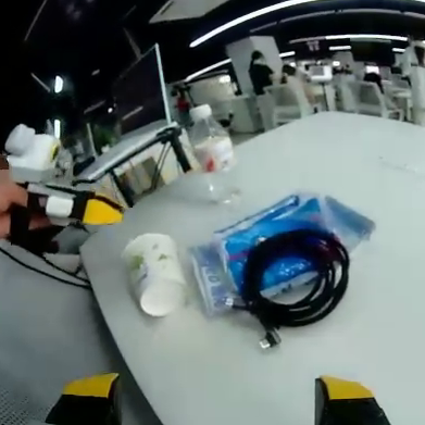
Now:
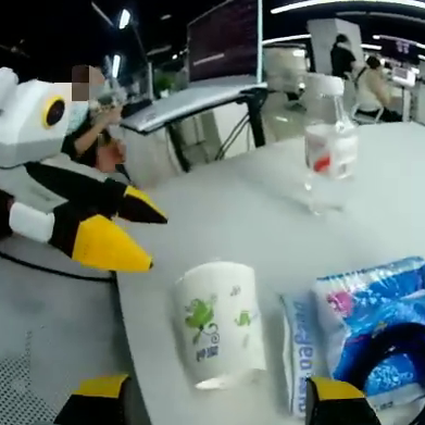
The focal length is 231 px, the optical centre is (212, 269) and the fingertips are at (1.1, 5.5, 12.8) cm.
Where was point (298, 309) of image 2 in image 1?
[201, 249]
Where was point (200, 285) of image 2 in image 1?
[135, 249]
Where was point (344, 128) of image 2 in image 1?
[215, 136]
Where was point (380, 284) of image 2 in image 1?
[261, 220]
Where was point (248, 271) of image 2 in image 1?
[165, 237]
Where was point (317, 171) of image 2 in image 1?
[210, 171]
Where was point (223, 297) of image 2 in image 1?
[148, 250]
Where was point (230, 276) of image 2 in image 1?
[153, 240]
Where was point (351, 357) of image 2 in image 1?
[242, 264]
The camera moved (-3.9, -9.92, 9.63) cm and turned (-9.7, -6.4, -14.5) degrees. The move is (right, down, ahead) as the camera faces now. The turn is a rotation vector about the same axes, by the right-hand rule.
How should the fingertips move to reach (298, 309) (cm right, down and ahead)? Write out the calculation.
Same point in image 1: (201, 249)
Lens distortion: small
Without the rotation = (201, 249) rotated by (9.7, 6.4, 14.5) degrees = (237, 210)
Shift in y = 210 − 309 = -99 px
Pixels from centre = 210 − 269 = -59 px
Depth = (focal length × move down − pixels from centre × move ahead) / shift = (231 × (-9.92) − (-59) × 9.63) / (-99) = (-2291.52 − (-568.17)) / (-99) = -1723.35 / (-99) = 17.4 cm
Right of the camera ≈ 6.9 cm
Down from the camera ≈ 3.2 cm
Offset = (right, down, depth) − fingertips = (6.9, 3.2, 17.4) − (1.1, 5.5, 12.8) = (5.8, -2.3, 4.6) cm
Between the fingers? no
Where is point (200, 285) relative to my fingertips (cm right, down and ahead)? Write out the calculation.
Same point in image 1: (135, 249)
Lens distortion: small
Without the rotation = (135, 249) rotated by (9.7, 6.4, 14.5) degrees = (173, 194)
Shift in y = 194 − 285 = -91 px
Pixels from centre = 194 − 269 = -75 px
Depth = (focal length × move down − pixels from centre × move ahead) / shift = (231 × (-9.92) − (-75) × 9.63) / (-91) = (-2291.52 − (-722.25)) / (-91) = -1569.27 / (-91) = 17.2 cm
Right of the camera = (x − centre x) × depth / focal length = (200 − 212) × 17.2 / 231 = -0.9 cm
Down from the camera = (y − centre y) × depth / focal length = (285 − 269) × 17.2 / 231 = 1.2 cm
Offset = (right, down, depth) − fingertips = (-0.9, 1.2, 17.2) − (1.1, 5.5, 12.8) = (-2.0, -4.3, 4.4) cm
Between the fingers? no
